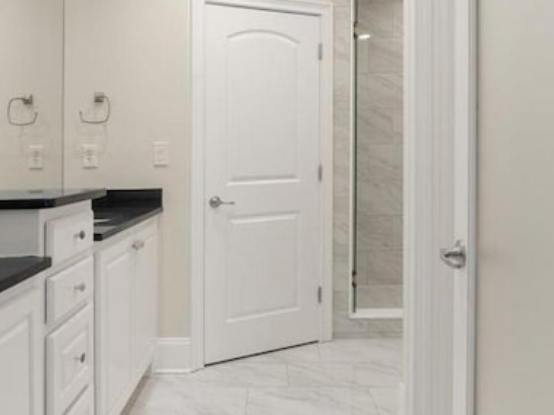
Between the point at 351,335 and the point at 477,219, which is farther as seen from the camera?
the point at 351,335

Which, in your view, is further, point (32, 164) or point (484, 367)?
point (32, 164)

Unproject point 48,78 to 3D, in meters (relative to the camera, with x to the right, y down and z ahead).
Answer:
(-1.22, -0.69, 2.84)

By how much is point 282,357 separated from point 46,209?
6.88 feet

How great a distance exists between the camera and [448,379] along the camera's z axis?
7.18 ft

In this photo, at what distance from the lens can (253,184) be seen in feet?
10.6

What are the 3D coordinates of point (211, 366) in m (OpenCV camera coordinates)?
(-0.38, 0.89, 3.14)

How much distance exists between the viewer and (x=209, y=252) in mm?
3120

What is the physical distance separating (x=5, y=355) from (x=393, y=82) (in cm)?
411

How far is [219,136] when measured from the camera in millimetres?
3099

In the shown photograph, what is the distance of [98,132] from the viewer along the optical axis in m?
3.05

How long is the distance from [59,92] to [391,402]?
2.35 meters

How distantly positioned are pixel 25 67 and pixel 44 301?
1571mm

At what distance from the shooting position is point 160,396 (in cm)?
273

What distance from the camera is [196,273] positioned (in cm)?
309

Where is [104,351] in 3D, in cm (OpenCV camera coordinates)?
(-64, 53, 204)

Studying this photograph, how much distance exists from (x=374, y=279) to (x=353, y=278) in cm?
107

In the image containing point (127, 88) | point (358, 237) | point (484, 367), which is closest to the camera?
point (484, 367)

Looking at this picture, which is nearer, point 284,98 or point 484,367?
point 484,367

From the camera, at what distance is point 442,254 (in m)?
1.36

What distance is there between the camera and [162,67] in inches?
119

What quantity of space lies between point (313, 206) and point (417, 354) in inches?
55.6

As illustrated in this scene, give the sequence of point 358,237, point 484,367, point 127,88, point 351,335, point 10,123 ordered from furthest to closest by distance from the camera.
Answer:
point 358,237 → point 351,335 → point 127,88 → point 10,123 → point 484,367
